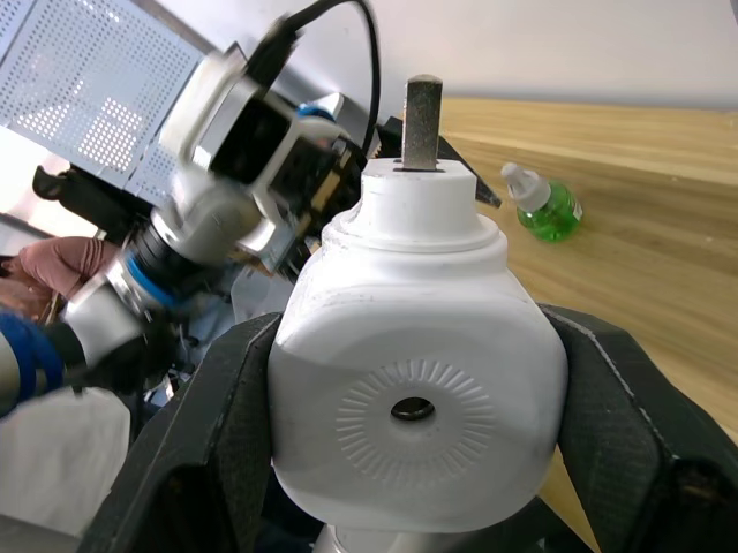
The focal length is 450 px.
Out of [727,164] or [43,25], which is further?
[43,25]

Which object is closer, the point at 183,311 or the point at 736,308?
the point at 736,308

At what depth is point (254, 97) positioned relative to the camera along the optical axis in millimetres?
186

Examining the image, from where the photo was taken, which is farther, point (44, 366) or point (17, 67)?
point (17, 67)

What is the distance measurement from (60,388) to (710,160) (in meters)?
0.495

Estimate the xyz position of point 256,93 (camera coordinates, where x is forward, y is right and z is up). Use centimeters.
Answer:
(18.8, -4.7, 7.5)

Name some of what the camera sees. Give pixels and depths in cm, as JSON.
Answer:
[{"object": "heater", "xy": [416, 380], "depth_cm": 8.0}]

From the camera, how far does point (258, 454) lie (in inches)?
3.01

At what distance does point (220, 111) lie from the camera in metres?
0.181

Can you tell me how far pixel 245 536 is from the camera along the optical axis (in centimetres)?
6.7

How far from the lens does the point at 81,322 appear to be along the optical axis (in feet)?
1.070

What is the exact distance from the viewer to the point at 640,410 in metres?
0.061

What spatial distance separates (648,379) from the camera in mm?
65

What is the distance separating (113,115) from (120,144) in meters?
0.067

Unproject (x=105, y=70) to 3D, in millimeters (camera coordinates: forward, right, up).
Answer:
(1005, -595, 457)

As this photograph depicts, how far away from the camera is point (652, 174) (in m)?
0.337

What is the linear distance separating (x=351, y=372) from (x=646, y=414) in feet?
0.146

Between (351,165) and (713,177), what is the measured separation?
0.256 m
